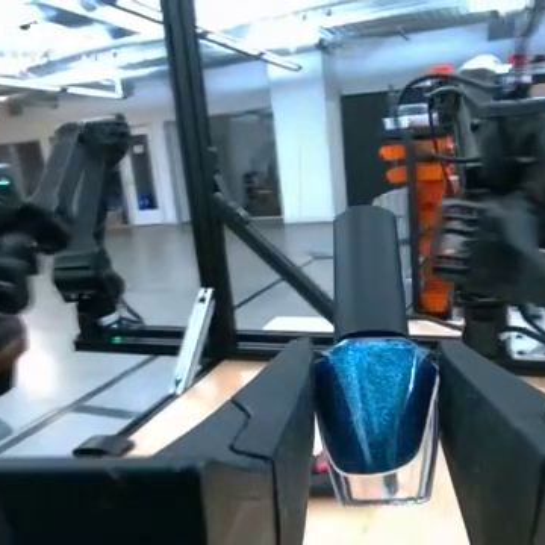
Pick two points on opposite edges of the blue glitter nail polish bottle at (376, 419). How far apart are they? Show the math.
Physical span ≈ 3.0 cm
Edges: (376, 338), (376, 503)
Apparent span = 503 − 338 = 165 px
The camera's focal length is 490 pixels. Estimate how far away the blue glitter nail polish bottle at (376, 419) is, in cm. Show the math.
Depth = focal length × physical span / apparent span = 490 × 3.0 / 165 = 8.9 cm
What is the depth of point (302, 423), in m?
0.077
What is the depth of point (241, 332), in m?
0.733
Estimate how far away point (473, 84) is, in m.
0.559
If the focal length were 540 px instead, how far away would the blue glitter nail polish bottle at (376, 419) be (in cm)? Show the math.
Depth = focal length × physical span / apparent span = 540 × 3.0 / 165 = 9.8 cm
